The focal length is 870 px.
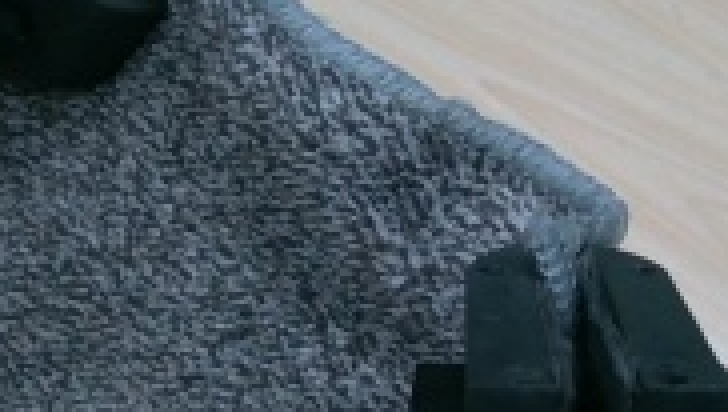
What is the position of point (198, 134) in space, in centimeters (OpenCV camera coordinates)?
(-2.2, -0.9, 12.2)

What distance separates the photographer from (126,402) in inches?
5.25

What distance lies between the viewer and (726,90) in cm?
26.4

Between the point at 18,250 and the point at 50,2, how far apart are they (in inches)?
1.78

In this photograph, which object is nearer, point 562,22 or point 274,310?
point 274,310

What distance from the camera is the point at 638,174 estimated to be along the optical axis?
0.795 ft

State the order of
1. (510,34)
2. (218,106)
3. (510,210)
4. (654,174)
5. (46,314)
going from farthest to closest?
(510,34) > (654,174) > (46,314) > (218,106) > (510,210)

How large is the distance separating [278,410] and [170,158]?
0.039 m

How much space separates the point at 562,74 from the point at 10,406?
0.189 metres

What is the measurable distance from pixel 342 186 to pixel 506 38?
195mm

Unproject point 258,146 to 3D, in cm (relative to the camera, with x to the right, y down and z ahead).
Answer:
(-1.3, -0.7, 11.2)

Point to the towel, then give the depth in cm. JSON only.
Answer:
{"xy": [158, 306], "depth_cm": 13.0}

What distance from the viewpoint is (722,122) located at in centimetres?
25.5

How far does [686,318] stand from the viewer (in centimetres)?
8.1

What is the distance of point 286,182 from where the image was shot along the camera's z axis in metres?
0.108

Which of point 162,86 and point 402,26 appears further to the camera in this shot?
point 402,26

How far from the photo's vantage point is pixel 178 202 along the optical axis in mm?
126

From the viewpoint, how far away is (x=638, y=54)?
0.906ft
